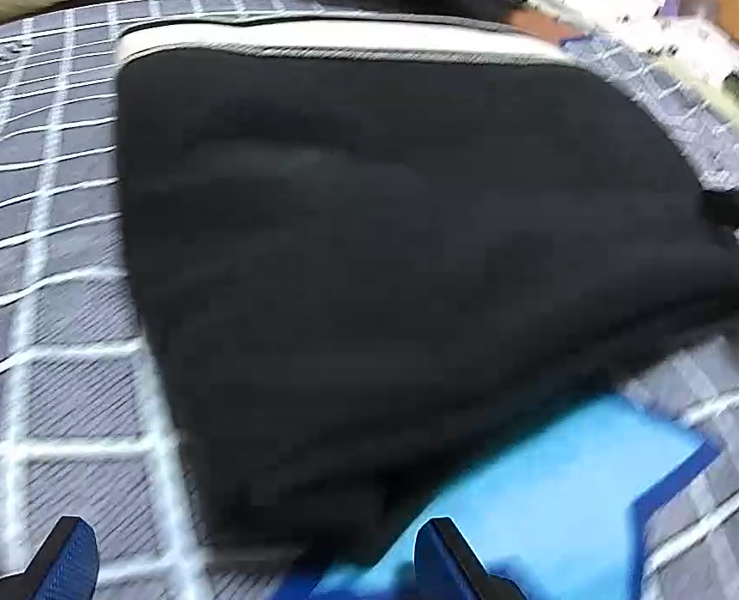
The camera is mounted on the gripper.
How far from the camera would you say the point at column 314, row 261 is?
156mm
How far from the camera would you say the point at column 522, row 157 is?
230mm
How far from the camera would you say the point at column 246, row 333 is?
134mm
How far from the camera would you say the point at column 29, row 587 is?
65mm
